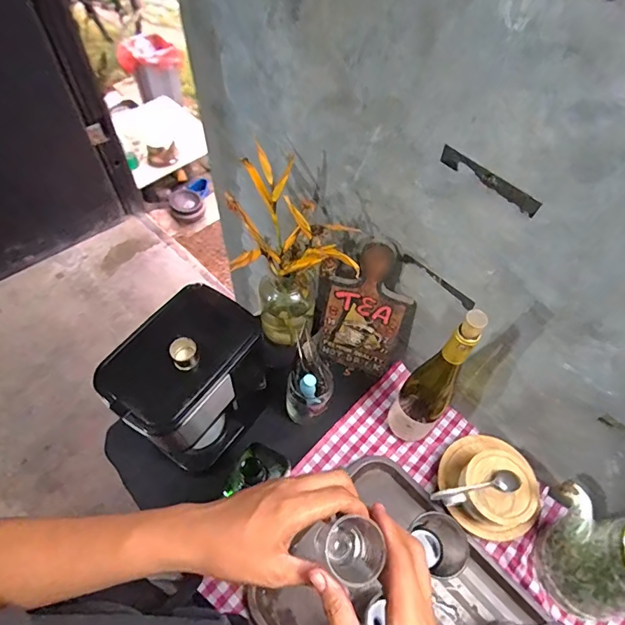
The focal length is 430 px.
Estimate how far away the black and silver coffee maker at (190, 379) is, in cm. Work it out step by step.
Endpoints: (250, 313), (138, 433)
True size ≈ 23.9 cm
Size in pixels = sqrt((250 - 138)^2 + (433 - 313)^2) = 164 px
Depth = focal length * true size / size in pixels = 430 * 23.9 / 164 = 62.7 cm
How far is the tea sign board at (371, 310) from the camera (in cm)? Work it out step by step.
Endpoints: (373, 241), (373, 375)
True size ≈ 23.0 cm
Size in pixels = 375 - 241 = 134 px
Depth = focal length * true size / size in pixels = 430 * 23.0 / 134 = 73.8 cm
